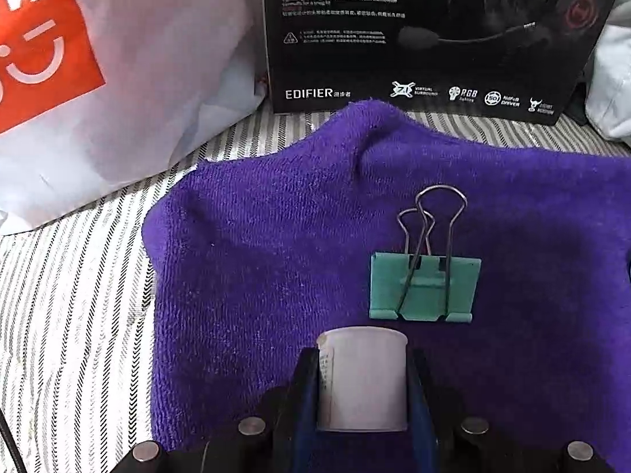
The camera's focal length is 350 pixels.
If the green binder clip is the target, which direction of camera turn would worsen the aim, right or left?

Left

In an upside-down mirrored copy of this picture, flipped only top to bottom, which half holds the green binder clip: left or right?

Right

